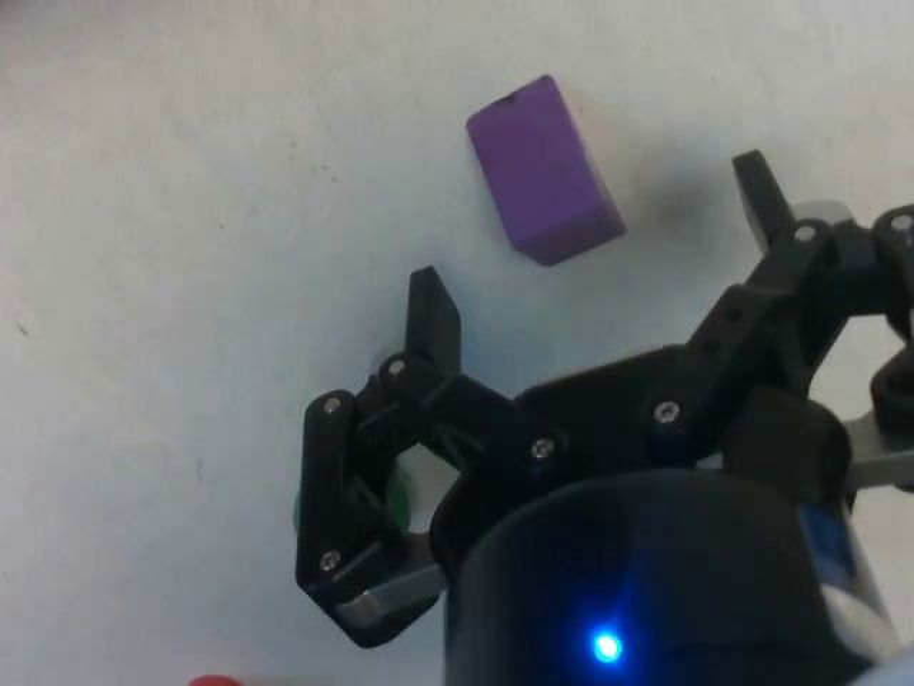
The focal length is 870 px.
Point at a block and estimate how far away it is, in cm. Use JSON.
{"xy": [541, 170], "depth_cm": 24.5}
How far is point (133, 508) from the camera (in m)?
0.359
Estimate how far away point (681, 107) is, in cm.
25.5
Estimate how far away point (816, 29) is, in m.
0.242
